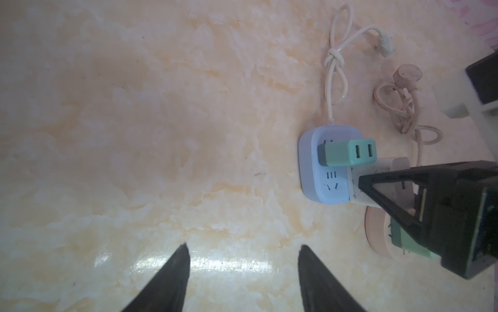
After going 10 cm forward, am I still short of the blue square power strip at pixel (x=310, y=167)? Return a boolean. true
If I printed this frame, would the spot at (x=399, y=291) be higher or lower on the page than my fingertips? In the frame, the spot at (x=399, y=291) appears lower than the fingertips.
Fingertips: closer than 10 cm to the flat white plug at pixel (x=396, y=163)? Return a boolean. false
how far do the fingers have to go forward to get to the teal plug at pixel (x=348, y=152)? Estimated 10.6 cm.
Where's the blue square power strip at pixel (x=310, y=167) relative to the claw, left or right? Going by the photo, right.
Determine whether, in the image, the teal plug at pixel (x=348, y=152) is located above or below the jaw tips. The teal plug at pixel (x=348, y=152) appears above the jaw tips in the image.
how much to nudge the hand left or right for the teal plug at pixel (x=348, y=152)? Close to 11.3 cm to the right.
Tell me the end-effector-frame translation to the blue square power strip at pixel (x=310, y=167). The gripper should go 8.7 cm to the right, 2.5 cm down and 13.1 cm forward.
